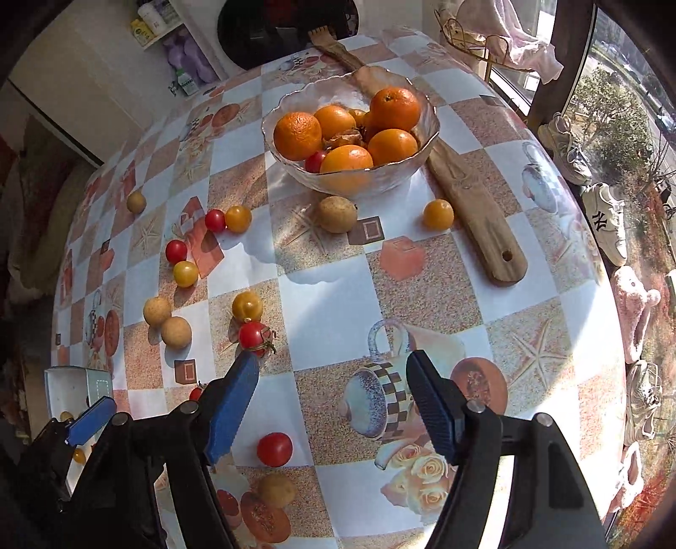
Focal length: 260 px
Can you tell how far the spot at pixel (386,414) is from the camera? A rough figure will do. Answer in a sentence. Relative to the camera, the spot at pixel (386,414) sits at a depth of 0.14 metres.
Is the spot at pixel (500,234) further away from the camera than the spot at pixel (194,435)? Yes
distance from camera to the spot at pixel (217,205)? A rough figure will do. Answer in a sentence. From the lens, the spot at pixel (217,205) is about 0.21 metres away.
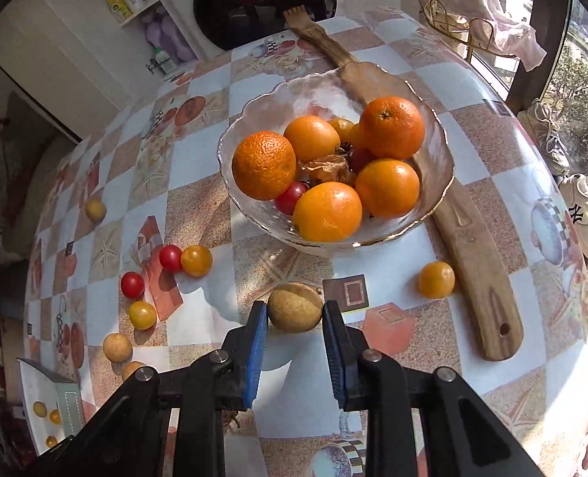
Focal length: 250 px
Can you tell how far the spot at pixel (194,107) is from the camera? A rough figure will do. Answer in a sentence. Relative to the camera, the spot at pixel (194,107) sits at a depth of 0.25 metres.
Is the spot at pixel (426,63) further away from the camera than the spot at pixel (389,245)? Yes
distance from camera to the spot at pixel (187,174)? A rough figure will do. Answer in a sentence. From the lens, the spot at pixel (187,174) is about 0.21 metres away.
